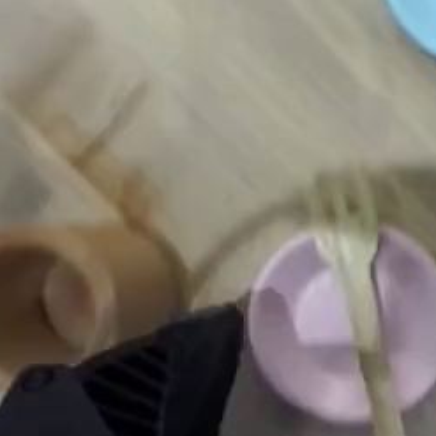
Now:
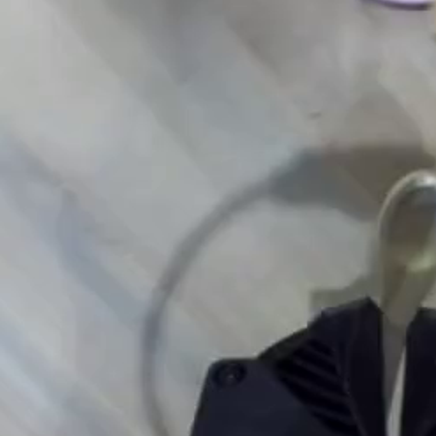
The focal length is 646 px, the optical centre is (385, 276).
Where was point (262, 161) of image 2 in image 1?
out of view
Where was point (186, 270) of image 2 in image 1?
out of view
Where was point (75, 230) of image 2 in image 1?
out of view
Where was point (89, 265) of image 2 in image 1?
out of view
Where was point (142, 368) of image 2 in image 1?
out of view
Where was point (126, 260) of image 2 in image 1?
out of view
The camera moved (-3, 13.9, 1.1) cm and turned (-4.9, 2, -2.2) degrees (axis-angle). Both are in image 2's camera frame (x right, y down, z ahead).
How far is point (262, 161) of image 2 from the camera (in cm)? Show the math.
Same point in image 1: out of view, so can't triangulate
Estimated depth ≈ 26.3 cm
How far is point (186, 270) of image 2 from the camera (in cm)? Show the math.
Same point in image 1: out of view, so can't triangulate
Estimated depth ≈ 27.1 cm
